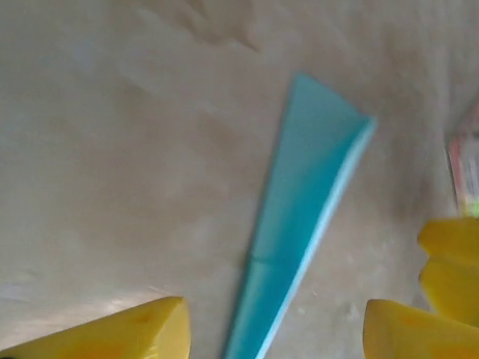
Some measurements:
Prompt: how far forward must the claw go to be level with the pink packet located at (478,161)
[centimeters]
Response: 29.7 centimeters

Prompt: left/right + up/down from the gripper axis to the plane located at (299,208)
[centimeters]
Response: right by 1.3 centimeters, down by 4.9 centimeters

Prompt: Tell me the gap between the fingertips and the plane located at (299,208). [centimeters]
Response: 13.9 centimeters

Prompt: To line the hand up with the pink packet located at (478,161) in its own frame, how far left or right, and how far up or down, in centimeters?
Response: right by 20.0 centimeters, down by 9.7 centimeters

